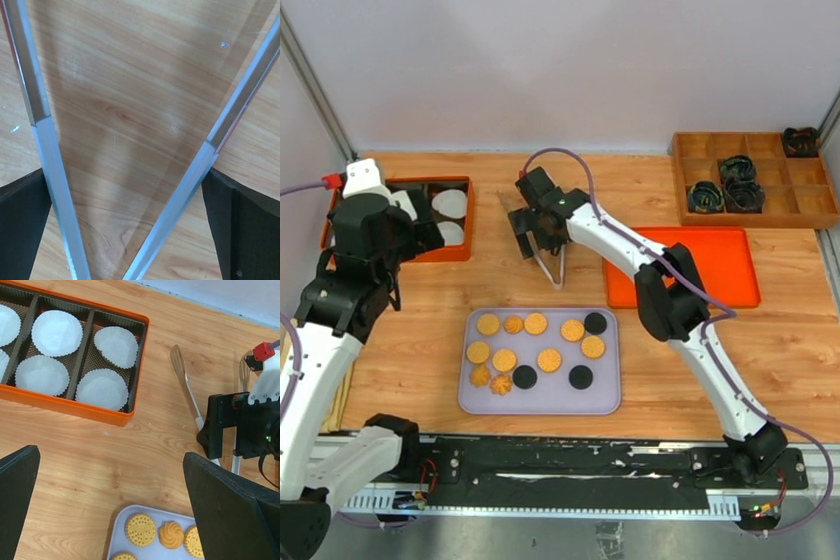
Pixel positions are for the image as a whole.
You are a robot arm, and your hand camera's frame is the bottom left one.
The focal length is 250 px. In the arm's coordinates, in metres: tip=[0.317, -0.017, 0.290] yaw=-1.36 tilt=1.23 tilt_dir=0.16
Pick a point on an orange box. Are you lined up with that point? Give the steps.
Orange box: at (34, 396)
Going straight down, the gripper lands at: (85, 492)
Offset right in the picture ≈ -0.091 m
Offset up in the picture ≈ 0.136 m
Picture right, in the arm's axes = (cos(yaw), sin(yaw)) = (cos(-1.36), sin(-1.36)) = (0.209, -0.978)
Picture up, in the arm's axes = (-sin(yaw), cos(yaw)) = (0.978, 0.209)
Move = offset right · picture right + offset up · picture up = -0.091 · (0.209, -0.978) + 0.136 · (0.978, 0.209) = (0.114, 0.117) m
Goal = tip + move = (0.317, -0.017) + (0.114, 0.117) = (0.431, 0.100) m
Distance to move = √(0.114² + 0.117²) = 0.163 m
Lined up (within 0.02 m)? 0.163 ≥ 0.02, so no
